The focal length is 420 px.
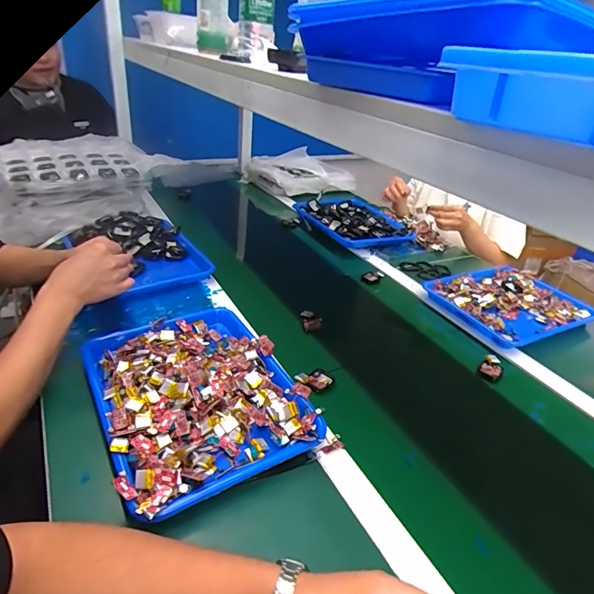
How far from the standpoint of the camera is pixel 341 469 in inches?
20.60

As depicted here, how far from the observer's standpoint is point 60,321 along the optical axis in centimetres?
56.1

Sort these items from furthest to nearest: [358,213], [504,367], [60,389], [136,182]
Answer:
[358,213] → [136,182] → [504,367] → [60,389]

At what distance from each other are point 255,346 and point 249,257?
88.5 cm

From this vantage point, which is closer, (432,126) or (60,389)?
(432,126)

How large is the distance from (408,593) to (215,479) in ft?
0.725

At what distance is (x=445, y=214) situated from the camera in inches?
41.21

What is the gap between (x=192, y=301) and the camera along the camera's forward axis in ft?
2.655

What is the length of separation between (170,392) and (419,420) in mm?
438

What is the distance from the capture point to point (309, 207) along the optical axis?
1.252 meters

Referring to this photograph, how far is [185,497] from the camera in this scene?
1.441 feet

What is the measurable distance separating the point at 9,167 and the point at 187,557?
0.980 meters

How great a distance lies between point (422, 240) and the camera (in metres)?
1.144

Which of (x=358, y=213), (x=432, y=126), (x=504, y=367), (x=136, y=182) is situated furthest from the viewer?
(x=358, y=213)

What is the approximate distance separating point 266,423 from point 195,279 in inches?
16.05

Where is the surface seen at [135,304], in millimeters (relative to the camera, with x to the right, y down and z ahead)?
(-307, 14, 792)

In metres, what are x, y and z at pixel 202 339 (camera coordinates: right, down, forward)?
(-0.153, 0.070, 0.676)

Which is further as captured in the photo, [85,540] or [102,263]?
[102,263]

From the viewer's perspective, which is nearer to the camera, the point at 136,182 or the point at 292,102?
the point at 292,102

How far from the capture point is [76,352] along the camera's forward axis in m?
0.636

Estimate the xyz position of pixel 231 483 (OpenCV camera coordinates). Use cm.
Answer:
(-7.3, 20.9, 46.6)

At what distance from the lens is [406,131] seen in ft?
1.170

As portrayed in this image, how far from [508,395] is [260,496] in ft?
1.407
